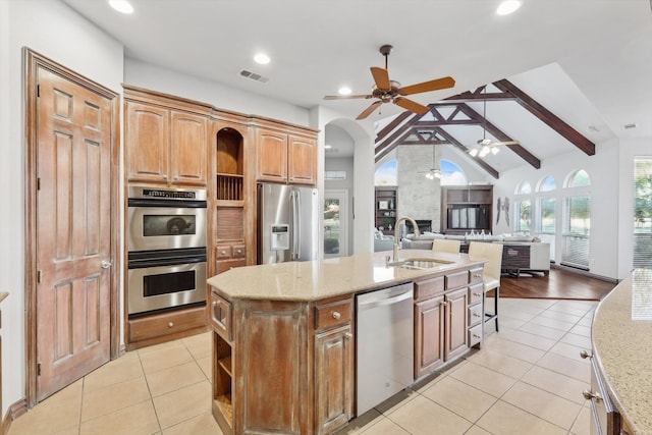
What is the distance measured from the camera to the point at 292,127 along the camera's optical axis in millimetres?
4105

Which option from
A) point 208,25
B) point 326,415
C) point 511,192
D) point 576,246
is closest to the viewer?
point 326,415

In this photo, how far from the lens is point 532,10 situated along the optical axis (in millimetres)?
2324

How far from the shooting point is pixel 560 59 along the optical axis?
10.3ft

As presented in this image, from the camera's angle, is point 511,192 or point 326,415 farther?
point 511,192

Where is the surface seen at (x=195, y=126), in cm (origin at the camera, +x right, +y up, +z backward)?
(-144, 100, -325)

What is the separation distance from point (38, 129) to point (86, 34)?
101 cm

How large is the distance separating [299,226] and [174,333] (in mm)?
1870

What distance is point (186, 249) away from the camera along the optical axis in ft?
10.4

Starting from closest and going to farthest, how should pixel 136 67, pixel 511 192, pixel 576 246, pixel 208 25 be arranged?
pixel 208 25 < pixel 136 67 < pixel 576 246 < pixel 511 192

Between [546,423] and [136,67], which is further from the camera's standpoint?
[136,67]

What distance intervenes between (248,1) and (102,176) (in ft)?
6.30

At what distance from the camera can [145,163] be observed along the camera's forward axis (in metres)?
2.95

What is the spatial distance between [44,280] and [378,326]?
2406 millimetres

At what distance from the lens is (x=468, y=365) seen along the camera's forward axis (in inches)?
105

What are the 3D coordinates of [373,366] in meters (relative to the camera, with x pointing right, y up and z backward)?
(0.31, -0.99, -1.96)

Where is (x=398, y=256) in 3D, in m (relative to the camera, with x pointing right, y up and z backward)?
(0.77, -0.41, -3.12)

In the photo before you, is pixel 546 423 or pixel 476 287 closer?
pixel 546 423

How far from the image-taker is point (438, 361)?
243cm

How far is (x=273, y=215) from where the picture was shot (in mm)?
3781

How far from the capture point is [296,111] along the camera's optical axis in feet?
15.0

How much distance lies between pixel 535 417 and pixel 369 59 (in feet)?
11.2

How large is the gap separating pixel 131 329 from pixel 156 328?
21 centimetres
